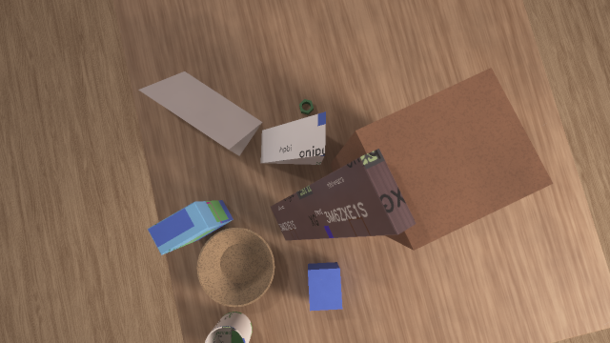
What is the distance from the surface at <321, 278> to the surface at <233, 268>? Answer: about 10.8 centimetres
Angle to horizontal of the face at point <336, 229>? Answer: about 69°
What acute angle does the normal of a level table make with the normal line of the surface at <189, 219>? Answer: about 0°
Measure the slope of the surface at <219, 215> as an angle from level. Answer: about 90°
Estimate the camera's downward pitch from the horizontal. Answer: about 85°
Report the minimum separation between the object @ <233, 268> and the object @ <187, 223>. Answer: about 0.5 centimetres
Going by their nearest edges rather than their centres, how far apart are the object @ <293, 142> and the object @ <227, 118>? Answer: about 0.5 centimetres
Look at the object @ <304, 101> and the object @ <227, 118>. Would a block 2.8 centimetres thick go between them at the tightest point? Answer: yes
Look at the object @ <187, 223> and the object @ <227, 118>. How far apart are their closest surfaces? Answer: about 5.8 centimetres
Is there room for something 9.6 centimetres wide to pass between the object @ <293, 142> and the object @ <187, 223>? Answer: no
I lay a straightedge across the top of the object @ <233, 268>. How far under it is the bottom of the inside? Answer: about 1.9 centimetres
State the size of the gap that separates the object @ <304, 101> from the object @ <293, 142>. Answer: about 2.1 centimetres
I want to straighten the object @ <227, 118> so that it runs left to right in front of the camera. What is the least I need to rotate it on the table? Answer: about 33°
